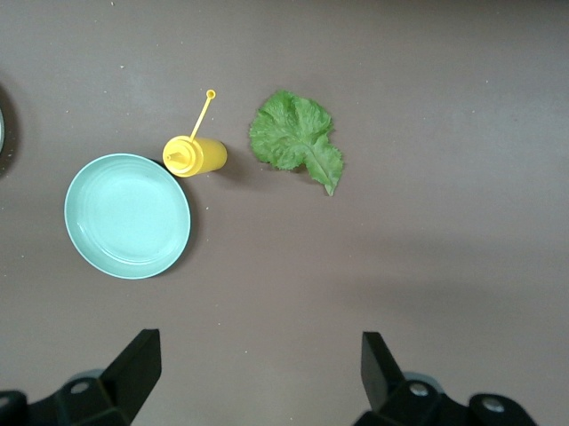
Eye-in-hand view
After a vertical flip of this frame, where would the yellow squeeze bottle seen at 188,155 appear: right or left?

left

In the camera's view, should the gripper head right or left to get from the yellow squeeze bottle seen at 188,155 to the green lettuce leaf?

right

